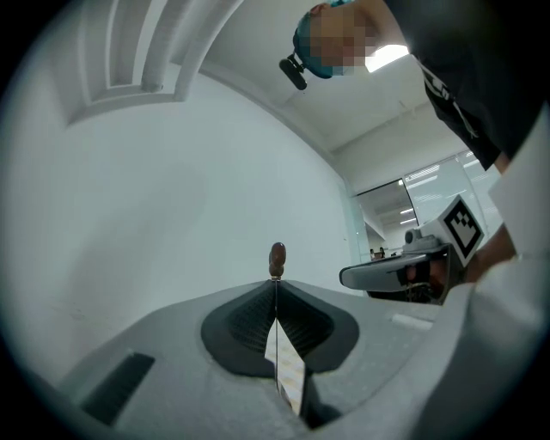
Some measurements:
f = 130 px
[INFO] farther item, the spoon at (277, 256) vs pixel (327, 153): Pixel (327, 153).
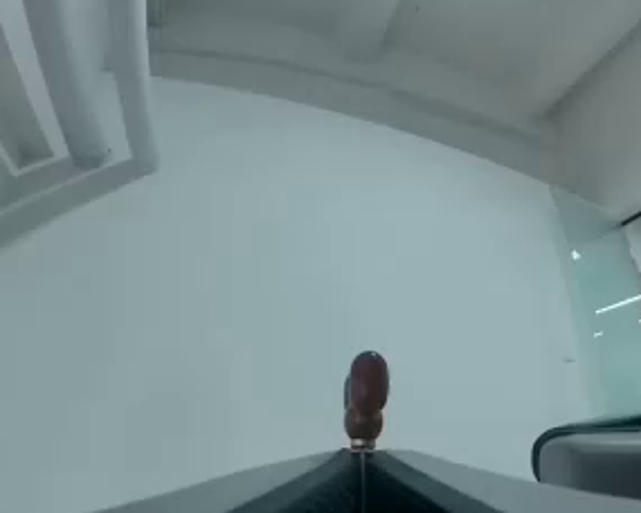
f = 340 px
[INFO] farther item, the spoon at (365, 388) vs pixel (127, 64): Pixel (127, 64).
